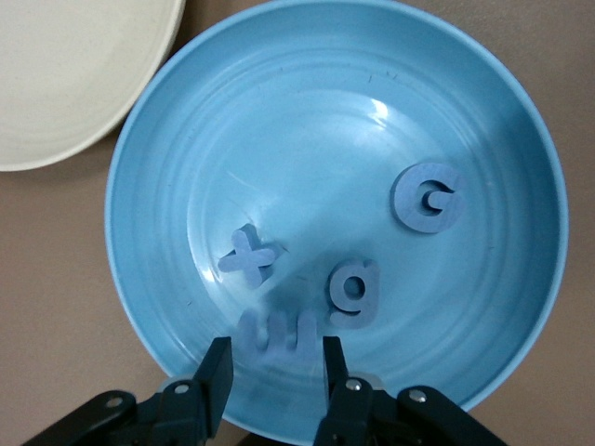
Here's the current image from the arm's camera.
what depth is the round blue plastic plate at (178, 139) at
about 17.4 centimetres
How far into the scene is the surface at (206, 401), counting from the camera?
about 12.1 centimetres
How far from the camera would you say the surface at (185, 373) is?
about 18.1 centimetres
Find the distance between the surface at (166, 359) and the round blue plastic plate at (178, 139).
about 11.0 centimetres
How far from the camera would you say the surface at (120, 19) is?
about 17.6 centimetres
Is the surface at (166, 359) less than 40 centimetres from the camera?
yes
